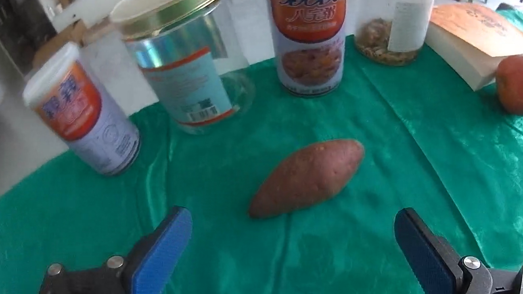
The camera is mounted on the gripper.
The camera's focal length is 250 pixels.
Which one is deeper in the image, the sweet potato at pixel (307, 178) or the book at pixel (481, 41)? The book.
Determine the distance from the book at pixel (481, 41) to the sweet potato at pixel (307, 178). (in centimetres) 26.0 cm.
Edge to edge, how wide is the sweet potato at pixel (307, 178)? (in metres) 0.037 m.
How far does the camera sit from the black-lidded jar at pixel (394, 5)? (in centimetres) 19.4 cm.
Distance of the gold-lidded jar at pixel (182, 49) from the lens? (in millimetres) 146 mm.
